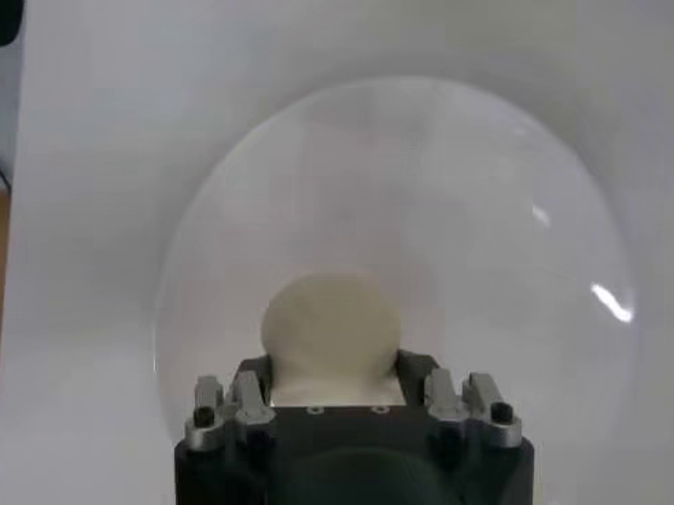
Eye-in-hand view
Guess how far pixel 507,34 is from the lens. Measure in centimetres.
31.6 centimeters
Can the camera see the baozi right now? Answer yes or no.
yes
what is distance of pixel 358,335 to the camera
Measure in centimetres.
23.1 centimeters
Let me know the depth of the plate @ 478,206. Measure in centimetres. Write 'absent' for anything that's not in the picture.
30.5 centimeters
